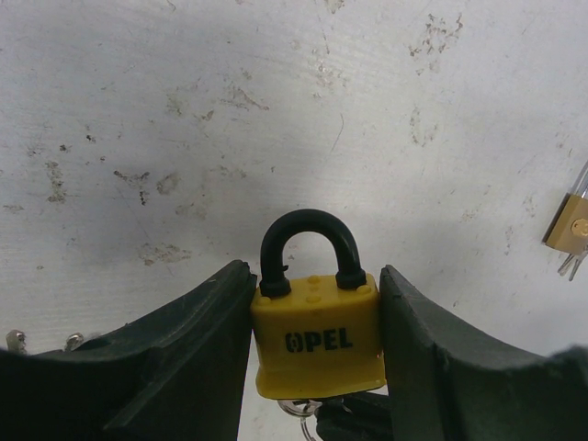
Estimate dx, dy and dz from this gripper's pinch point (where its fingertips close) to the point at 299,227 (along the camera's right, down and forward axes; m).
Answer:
(-0.006, -0.016, -0.018)

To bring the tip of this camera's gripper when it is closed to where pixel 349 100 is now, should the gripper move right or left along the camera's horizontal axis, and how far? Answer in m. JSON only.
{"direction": "right", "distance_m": 0.019}

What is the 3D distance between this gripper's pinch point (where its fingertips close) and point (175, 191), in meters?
0.07

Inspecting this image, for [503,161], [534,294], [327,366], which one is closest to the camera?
[327,366]

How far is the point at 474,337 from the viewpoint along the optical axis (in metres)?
0.08

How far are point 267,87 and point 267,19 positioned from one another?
0.086 ft

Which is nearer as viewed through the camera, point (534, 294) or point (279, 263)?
point (279, 263)

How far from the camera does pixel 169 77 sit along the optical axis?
0.15 metres

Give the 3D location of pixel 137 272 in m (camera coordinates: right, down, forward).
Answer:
(-0.067, 0.023, 0.178)

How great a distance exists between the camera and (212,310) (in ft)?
0.32

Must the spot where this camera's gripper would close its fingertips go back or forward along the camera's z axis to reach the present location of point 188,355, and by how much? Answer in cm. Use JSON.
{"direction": "back", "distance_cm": 7.0}

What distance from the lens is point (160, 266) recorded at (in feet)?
0.60

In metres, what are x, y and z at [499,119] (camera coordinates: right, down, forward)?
(0.135, -0.066, 0.249)

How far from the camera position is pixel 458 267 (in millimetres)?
294

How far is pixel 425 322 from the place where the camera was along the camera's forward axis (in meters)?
0.09

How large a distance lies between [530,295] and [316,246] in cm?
27.8

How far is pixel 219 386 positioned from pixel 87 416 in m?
0.05

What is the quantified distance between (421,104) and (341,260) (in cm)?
12.5

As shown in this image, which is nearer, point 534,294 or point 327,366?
point 327,366

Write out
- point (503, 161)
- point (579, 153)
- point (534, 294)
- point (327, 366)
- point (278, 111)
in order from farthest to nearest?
1. point (534, 294)
2. point (579, 153)
3. point (503, 161)
4. point (278, 111)
5. point (327, 366)

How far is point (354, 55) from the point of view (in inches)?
7.25

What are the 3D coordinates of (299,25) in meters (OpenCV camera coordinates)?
(0.002, -0.082, 0.167)

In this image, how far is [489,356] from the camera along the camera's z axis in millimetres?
63

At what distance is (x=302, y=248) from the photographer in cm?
21.6

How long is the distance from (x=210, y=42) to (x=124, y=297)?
0.11m

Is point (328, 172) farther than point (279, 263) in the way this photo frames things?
Yes
